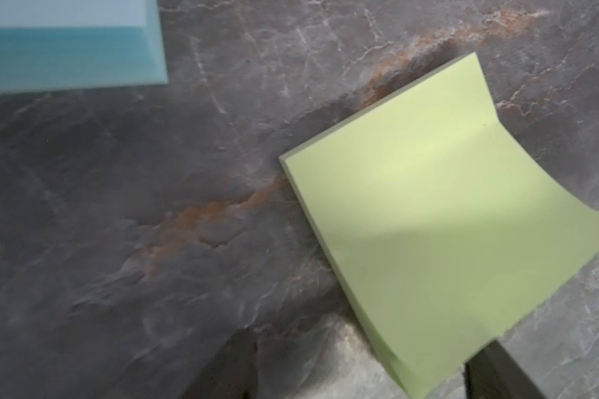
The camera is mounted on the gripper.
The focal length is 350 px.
left or right of the gripper, the green page?
Answer:
right
Tell me how much farther the gripper must advance to line up with the green page. Roughly is fine.
Answer:
approx. 3 cm
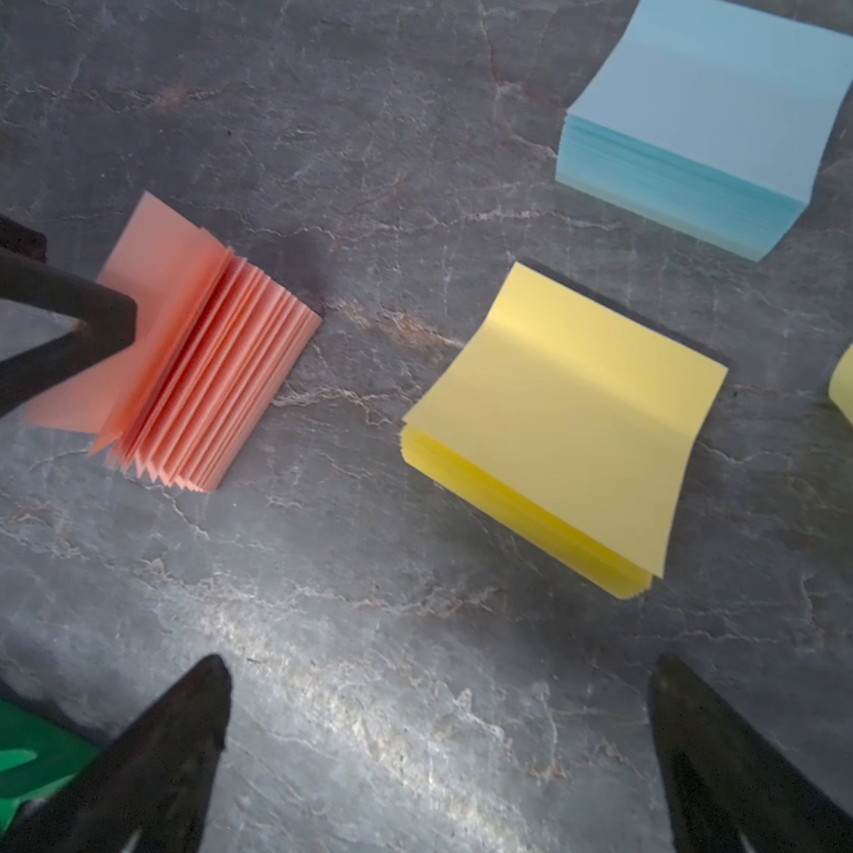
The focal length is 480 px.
left or right of the gripper, the thin light blue page @ (721, 81)?
Answer:
right
Tell me how much farther the gripper must advance to line up with the thin light blue page @ (721, 81). Roughly is fine.
Answer:
approx. 13 cm
